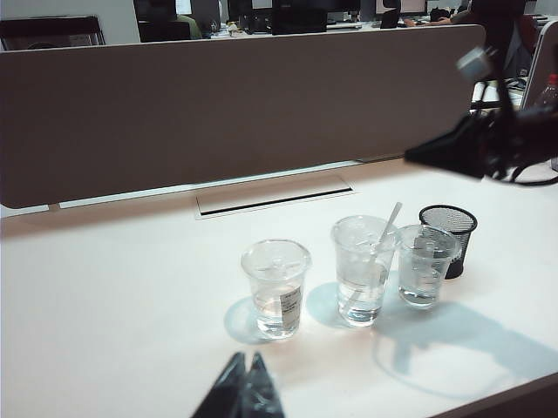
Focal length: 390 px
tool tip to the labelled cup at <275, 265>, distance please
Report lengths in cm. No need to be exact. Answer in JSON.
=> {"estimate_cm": 44}
